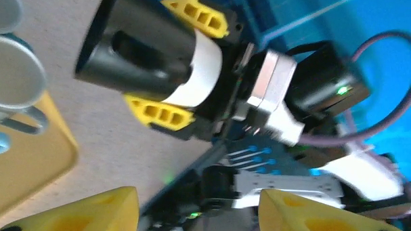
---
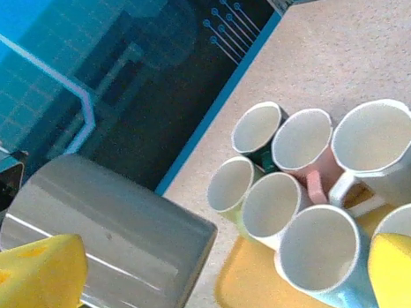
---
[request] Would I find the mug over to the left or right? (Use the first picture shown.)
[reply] left
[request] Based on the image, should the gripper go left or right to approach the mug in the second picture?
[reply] right
